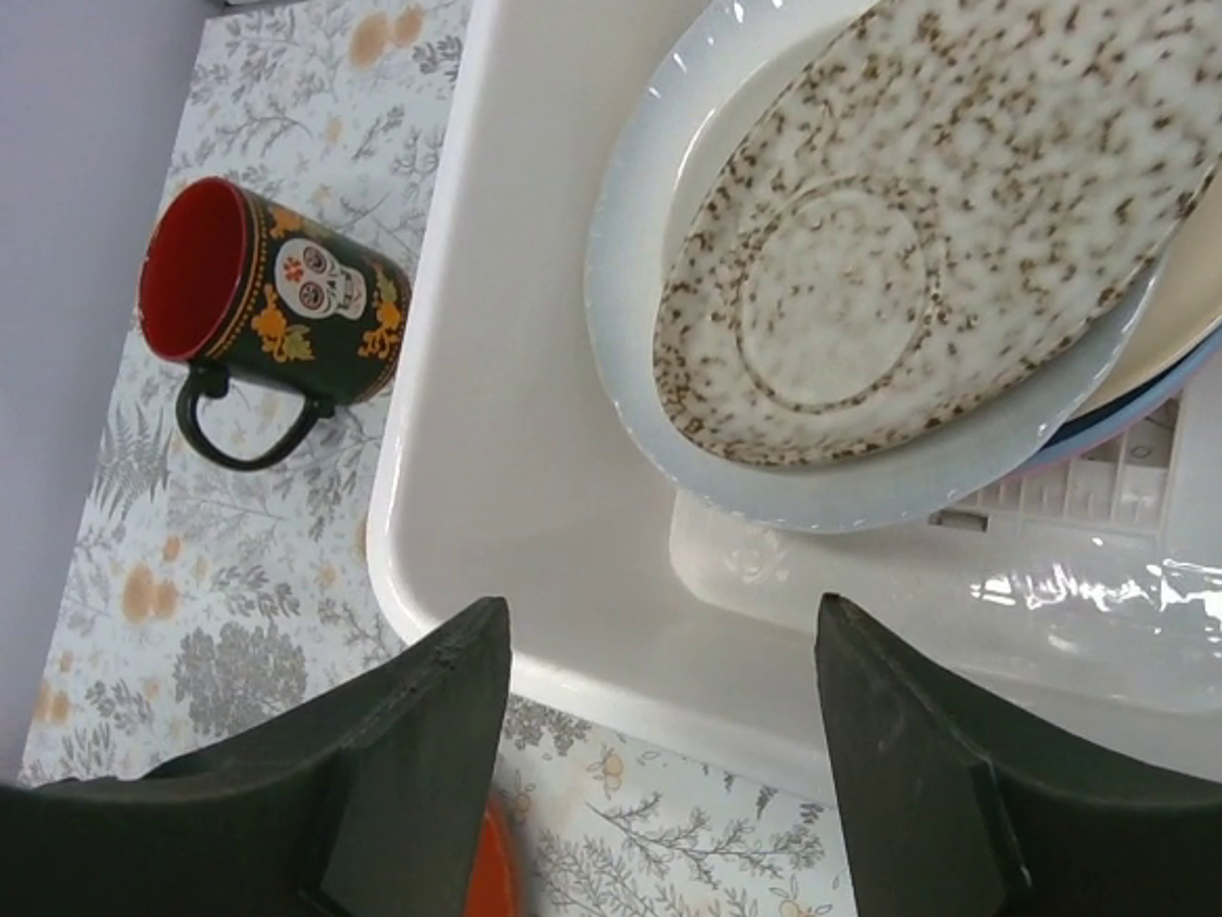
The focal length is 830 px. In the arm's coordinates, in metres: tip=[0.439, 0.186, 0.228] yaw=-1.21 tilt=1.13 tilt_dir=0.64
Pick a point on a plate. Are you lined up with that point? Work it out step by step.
Plate: at (745, 47)
Where the gripper would land, going straight down: (926, 642)
Error right in the picture: about -0.021 m
Error up in the picture: about 0.188 m
Picture right, in the arm's axes = (cos(yaw), sin(yaw)) = (cos(-1.21), sin(-1.21)) = (0.353, -0.936)
Picture up, in the arm's axes = (-sin(yaw), cos(yaw)) = (0.936, 0.353)
Move = error right * picture right + error up * picture up = -0.021 * (0.353, -0.936) + 0.188 * (0.936, 0.353) = (0.169, 0.086) m
New position = tip + move = (0.439, 0.186) + (0.169, 0.086) = (0.608, 0.272) m
Distance to move = sqrt(0.169^2 + 0.086^2) = 0.190 m
Lined up (within 0.02 m)? 0.190 >= 0.02, so no
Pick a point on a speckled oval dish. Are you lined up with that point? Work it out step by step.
Speckled oval dish: at (969, 176)
Where the gripper would land, going straight down: (926, 642)
Error right in the picture: about 0.046 m
Error up in the picture: about 0.115 m
Picture right, in the arm's axes = (cos(yaw), sin(yaw)) = (cos(-1.21), sin(-1.21)) = (0.353, -0.936)
Picture up, in the arm's axes = (-sin(yaw), cos(yaw)) = (0.936, 0.353)
Move = error right * picture right + error up * picture up = 0.046 * (0.353, -0.936) + 0.115 * (0.936, 0.353) = (0.124, -0.002) m
New position = tip + move = (0.439, 0.186) + (0.124, -0.002) = (0.563, 0.184) m
Distance to move = sqrt(0.124^2 + (-0.002)^2) = 0.124 m
Lined up (within 0.02 m)? 0.124 >= 0.02, so no
